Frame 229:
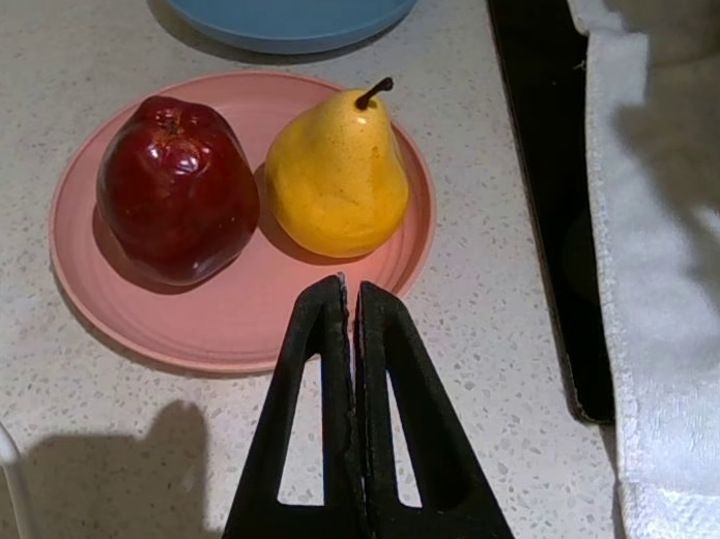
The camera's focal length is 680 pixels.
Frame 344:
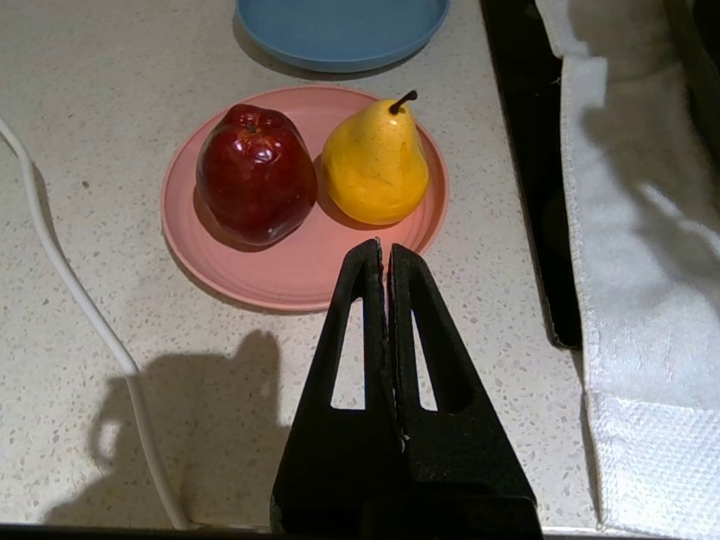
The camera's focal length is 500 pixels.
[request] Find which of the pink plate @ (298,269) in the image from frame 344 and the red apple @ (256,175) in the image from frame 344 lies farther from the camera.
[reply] The pink plate.
